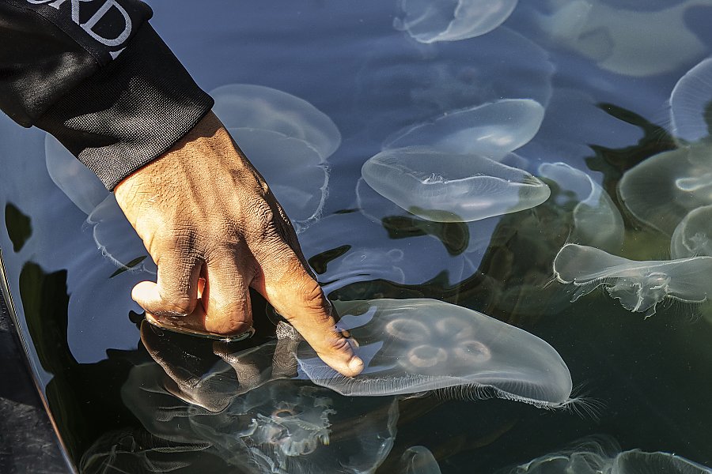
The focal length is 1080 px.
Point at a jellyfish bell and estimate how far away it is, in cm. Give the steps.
Position in the image: (442, 355)
Opposite edges: (300, 346), (568, 370)
Size in pixels = √((568 - 300)² + (370 - 346)²) = 269 px
Real size ≈ 17.0 cm
Distance from the camera = focal length × real size / size in pixels = 1080 × 17.0 / 269 = 68.3 cm
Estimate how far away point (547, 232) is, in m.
0.754
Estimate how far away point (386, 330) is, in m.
0.696
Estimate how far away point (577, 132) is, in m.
0.813
